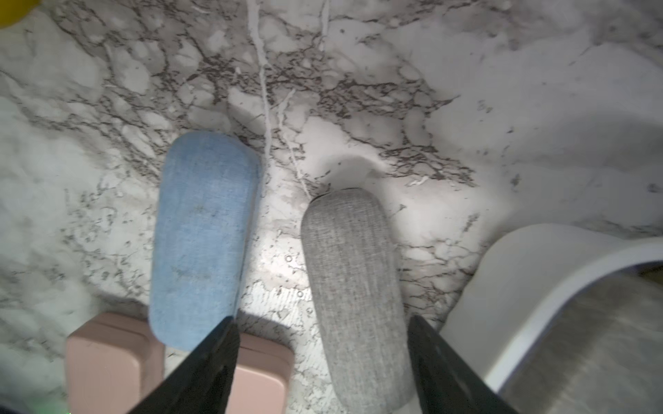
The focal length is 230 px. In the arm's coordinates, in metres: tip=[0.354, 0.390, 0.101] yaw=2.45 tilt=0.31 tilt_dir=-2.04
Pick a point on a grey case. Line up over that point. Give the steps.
Grey case: pixel (353, 279)
Going straight down, the gripper lands at: (332, 269)
Gap right in the image ≈ 0.014 m
Gap up in the image ≈ -0.006 m
Image right, in the arm's axes = (cos(yaw), sin(yaw)) = (cos(2.45), sin(2.45)) = (-0.770, 0.638)
Image up, in the arm's axes = (-sin(yaw), cos(yaw)) = (-0.638, -0.770)
Move = gap right × image right + gap up × image up = 0.014 × (-0.770, 0.638) + (-0.006) × (-0.638, -0.770) = (-0.007, 0.014) m
New position = tip + move = (0.354, 0.390) + (-0.007, 0.014) = (0.347, 0.404) m
Distance to move = √((-0.007)² + 0.014²) = 0.016 m
Lined up before moving (within 0.02 m)? 0.016 < 0.02, so yes
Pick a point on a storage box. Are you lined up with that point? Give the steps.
Storage box: pixel (520, 273)
Going straight down, the gripper lands at: (332, 269)
Gap right in the image ≈ 0.105 m
Gap up in the image ≈ 0.009 m
Image right, in the arm's axes = (cos(yaw), sin(yaw)) = (cos(2.45), sin(2.45)) = (-0.770, 0.638)
Image up, in the arm's axes = (-sin(yaw), cos(yaw)) = (-0.638, -0.770)
Move = gap right × image right + gap up × image up = 0.105 × (-0.770, 0.638) + 0.009 × (-0.638, -0.770) = (-0.087, 0.060) m
New position = tip + move = (0.354, 0.390) + (-0.087, 0.060) = (0.267, 0.450) m
Distance to move = √((-0.087)² + 0.060²) = 0.106 m
Lined up (within 0.02 m)? 0.106 ≥ 0.02, so no
